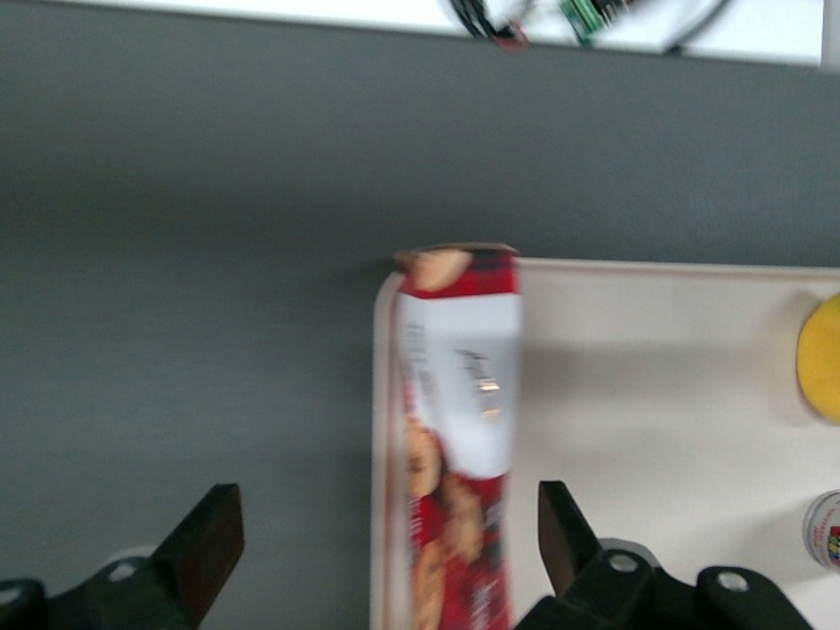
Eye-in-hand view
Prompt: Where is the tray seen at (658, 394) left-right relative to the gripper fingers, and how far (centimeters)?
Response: Right 15.9 centimeters

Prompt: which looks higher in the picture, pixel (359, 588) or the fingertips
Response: The fingertips

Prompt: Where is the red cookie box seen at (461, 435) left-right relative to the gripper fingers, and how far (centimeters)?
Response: Right 2.7 centimeters

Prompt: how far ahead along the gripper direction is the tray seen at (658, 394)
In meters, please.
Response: About 0.151 meters

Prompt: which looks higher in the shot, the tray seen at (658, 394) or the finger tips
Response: The tray seen at (658, 394)

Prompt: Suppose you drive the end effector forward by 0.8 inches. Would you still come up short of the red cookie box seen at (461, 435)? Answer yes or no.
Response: Yes

